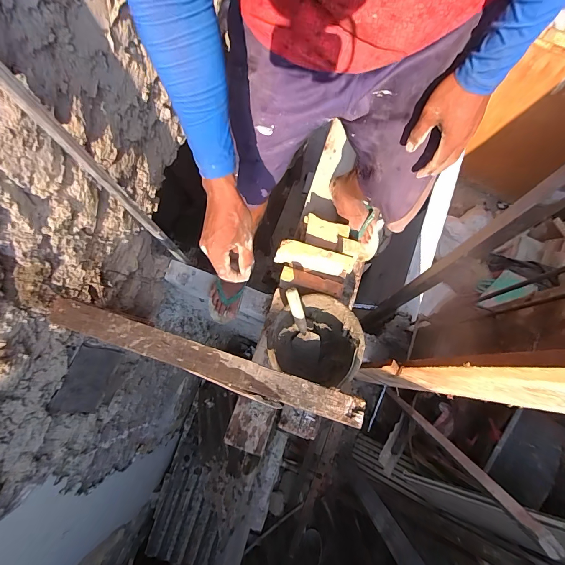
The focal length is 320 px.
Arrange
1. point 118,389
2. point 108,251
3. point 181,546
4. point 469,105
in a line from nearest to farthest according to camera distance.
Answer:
1. point 469,105
2. point 108,251
3. point 118,389
4. point 181,546

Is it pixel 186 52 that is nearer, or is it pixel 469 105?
pixel 186 52

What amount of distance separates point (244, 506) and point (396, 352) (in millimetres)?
1621

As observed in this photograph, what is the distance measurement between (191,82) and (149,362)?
112.9 cm

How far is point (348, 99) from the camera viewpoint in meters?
0.528

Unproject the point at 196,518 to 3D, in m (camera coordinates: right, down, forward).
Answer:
(-0.532, 1.458, 1.967)

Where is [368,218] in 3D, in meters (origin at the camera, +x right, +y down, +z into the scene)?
(0.278, -0.208, 1.057)

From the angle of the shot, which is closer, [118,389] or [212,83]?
[212,83]

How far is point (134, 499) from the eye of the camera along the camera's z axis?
1.625 metres

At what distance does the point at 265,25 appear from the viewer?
47.3cm

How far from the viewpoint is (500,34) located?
14.88 inches

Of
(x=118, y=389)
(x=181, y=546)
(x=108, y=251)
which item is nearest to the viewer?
(x=108, y=251)

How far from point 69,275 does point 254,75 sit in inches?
22.08

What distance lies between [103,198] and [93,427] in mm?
744

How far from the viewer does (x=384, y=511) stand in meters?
2.044

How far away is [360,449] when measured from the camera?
2.510 m

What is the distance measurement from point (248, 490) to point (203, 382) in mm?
741

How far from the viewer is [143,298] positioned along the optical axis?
3.475ft

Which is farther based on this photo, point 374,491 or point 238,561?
point 374,491

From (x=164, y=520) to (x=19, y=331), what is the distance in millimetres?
1922

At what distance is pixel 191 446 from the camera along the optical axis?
2.079 metres

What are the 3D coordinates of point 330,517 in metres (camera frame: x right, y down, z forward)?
(0.348, 1.707, 2.333)

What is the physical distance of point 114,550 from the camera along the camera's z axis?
1.596 meters
